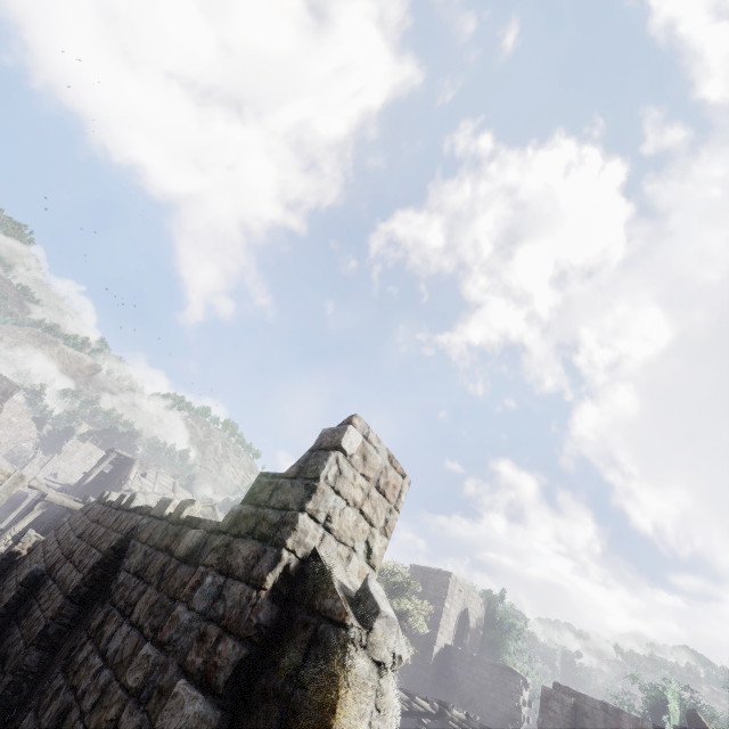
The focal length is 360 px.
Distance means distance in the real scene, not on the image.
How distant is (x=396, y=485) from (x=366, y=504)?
561mm

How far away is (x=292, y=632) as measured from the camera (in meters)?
3.00

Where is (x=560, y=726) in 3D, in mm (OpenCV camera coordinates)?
(8246, 15177, 15297)

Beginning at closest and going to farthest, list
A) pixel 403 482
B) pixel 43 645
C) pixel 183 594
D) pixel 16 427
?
pixel 183 594
pixel 403 482
pixel 43 645
pixel 16 427

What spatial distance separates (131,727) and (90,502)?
10399 millimetres

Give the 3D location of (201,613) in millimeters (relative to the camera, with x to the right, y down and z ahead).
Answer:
(-1529, 2328, 3410)

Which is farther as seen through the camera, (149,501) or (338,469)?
(149,501)

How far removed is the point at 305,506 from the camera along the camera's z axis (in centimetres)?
362

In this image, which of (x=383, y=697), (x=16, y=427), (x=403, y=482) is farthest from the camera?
(x=16, y=427)

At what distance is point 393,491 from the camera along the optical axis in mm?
4473

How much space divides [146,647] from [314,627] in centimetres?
193

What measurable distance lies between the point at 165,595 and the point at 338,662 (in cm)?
328

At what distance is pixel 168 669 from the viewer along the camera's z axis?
3.15 m

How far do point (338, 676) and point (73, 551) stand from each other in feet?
30.0

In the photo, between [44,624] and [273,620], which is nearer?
[273,620]

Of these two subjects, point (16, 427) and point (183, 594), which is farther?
point (16, 427)

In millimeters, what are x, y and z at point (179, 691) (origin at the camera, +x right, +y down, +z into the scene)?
(-1421, 2515, 2799)

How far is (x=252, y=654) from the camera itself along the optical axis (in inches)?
118

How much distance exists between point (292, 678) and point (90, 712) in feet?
10.1

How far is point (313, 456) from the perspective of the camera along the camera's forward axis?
417cm

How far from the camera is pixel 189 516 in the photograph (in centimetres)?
576

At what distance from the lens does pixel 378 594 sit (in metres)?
3.03

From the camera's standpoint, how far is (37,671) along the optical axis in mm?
6113
